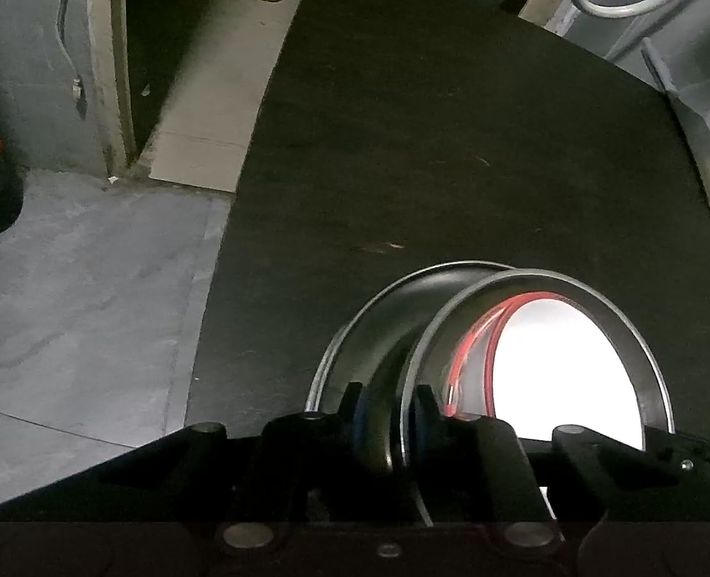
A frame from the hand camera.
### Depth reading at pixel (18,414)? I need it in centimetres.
75.8 cm

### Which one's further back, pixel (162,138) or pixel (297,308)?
Pixel (162,138)

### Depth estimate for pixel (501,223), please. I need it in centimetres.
27.2 cm

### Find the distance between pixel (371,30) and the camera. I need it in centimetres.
32.2 cm

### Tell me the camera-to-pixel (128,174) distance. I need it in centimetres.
104.3 cm

